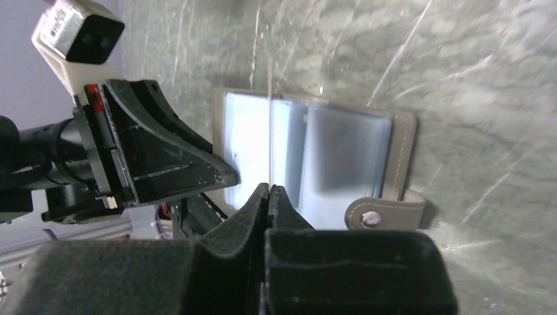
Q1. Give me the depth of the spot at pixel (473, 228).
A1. The camera sees the spot at pixel (473, 228) at a depth of 13.4 centimetres.

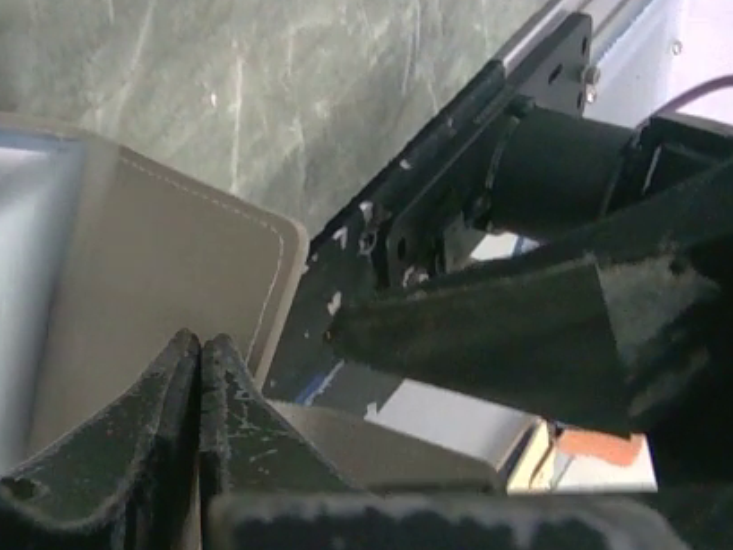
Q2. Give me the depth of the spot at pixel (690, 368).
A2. The camera sees the spot at pixel (690, 368) at a depth of 16.3 centimetres.

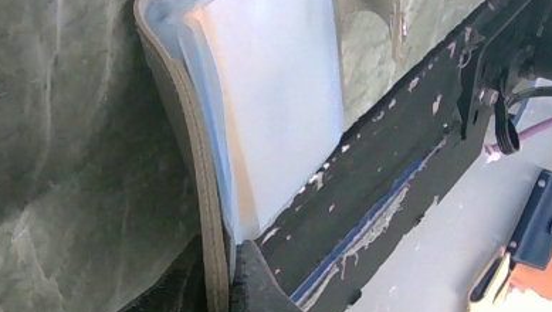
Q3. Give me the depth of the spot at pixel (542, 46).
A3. The camera sees the spot at pixel (542, 46) at a depth of 39.3 centimetres.

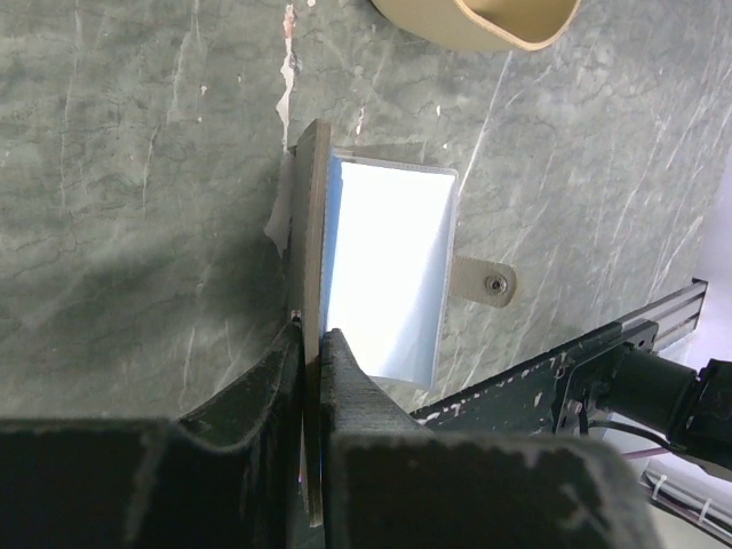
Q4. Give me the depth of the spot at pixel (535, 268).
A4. The camera sees the spot at pixel (535, 268) at a depth of 33.7 centimetres.

